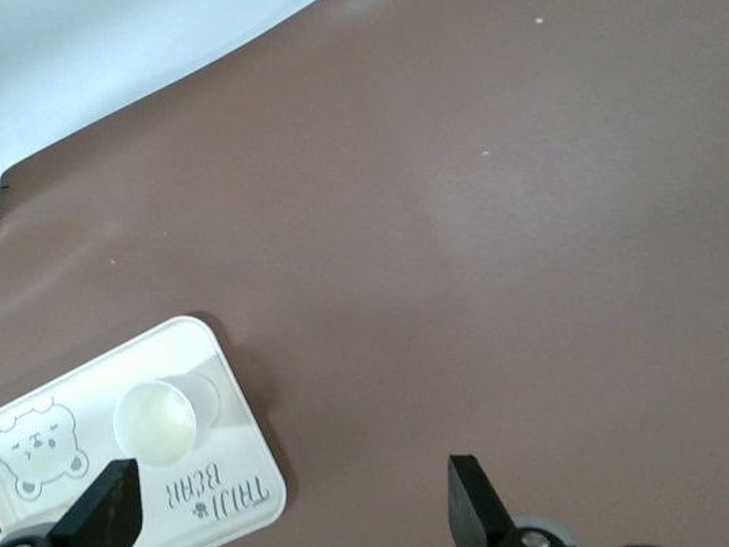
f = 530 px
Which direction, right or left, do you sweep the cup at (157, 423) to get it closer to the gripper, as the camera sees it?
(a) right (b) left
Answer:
(a)
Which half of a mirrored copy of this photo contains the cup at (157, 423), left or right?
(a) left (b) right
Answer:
(b)
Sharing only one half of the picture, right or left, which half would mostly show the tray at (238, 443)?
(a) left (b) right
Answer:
(a)
